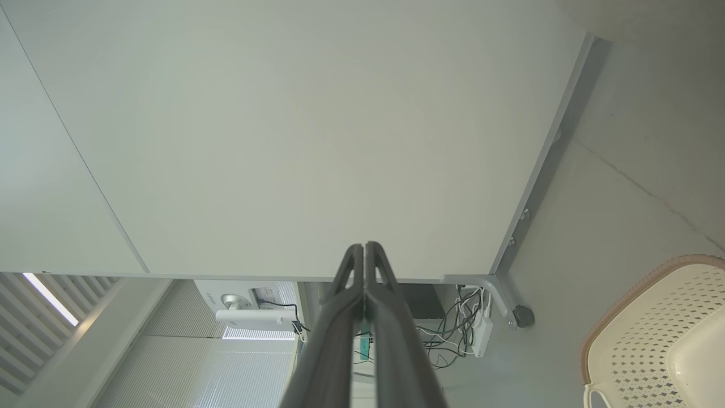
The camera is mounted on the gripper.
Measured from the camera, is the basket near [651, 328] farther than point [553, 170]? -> no
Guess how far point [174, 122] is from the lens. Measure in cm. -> 62.3cm
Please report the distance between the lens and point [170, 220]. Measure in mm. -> 773mm
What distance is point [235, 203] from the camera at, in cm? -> 74.8cm
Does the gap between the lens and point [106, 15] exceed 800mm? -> no
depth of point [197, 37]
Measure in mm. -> 535mm
